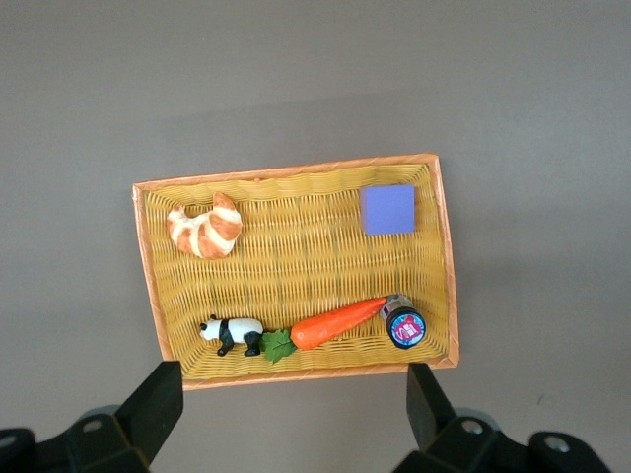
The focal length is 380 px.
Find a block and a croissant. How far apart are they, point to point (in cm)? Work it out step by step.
Block: at (386, 204), depth ≈ 48.1 cm
Croissant: at (207, 236), depth ≈ 50.3 cm
Difference across the image ≈ 23.6 cm
Depth difference = 50.3 - 48.1 = 2.2 cm
Distance = √(difference across the image² + depth difference²) = √(23.6² + 2.2²) = 23.7 cm
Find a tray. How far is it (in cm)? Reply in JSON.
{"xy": [303, 260], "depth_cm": 55.4}
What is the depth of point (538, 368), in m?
0.573
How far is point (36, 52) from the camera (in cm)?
53.2
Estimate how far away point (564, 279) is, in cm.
55.8
